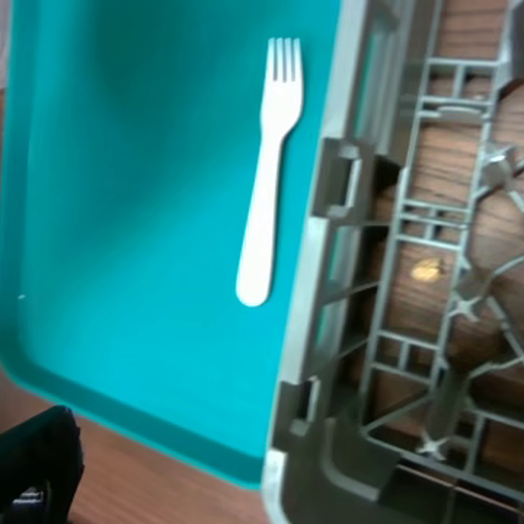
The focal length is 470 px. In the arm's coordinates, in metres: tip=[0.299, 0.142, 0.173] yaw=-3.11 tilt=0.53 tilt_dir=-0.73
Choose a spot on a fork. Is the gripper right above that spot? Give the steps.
Fork: at (283, 96)
Where the gripper would land: (430, 303)
Error right in the picture ~ -0.087 m
Error up in the picture ~ 0.118 m
Picture right, in the arm's axes = (cos(yaw), sin(yaw)) = (cos(-3.11), sin(-3.11)) = (-1.000, -0.032)
Picture up, in the arm's axes = (-sin(yaw), cos(yaw)) = (0.032, -1.000)
Move = error right * picture right + error up * picture up = -0.087 * (-1.000, -0.032) + 0.118 * (0.032, -1.000) = (0.091, -0.115) m
Goal = tip + move = (0.299, 0.142) + (0.091, -0.115) = (0.390, 0.027) m
Distance to move = sqrt(0.091**2 + (-0.115)**2) = 0.147 m
Lined up (within 0.02 m)? 0.147 >= 0.02, so no
